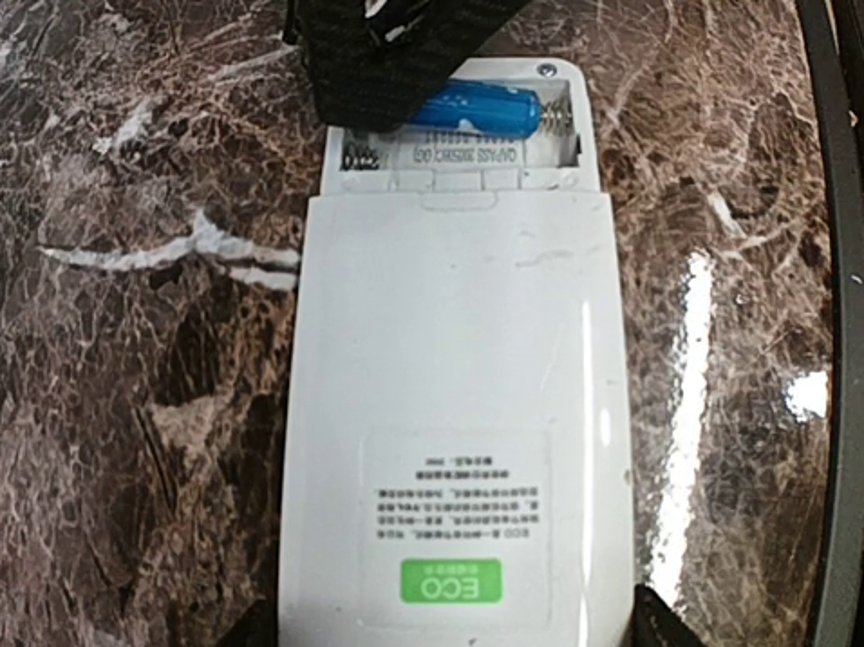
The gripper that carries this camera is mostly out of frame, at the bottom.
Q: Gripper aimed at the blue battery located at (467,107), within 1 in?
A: no
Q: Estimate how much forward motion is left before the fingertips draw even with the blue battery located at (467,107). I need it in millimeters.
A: Moving straight along its axis, the tool tip reaches the level of the blue battery located at (467,107) after 55 mm.
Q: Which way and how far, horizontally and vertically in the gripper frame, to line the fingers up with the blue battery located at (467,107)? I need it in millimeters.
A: The sideways and vertical offset from the gripper's axis to the blue battery located at (467,107) is 3 mm to the right and 74 mm up.
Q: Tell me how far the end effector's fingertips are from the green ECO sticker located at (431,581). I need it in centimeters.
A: From the fingertips, the distance to the green ECO sticker located at (431,581) comes to 1.6 cm.
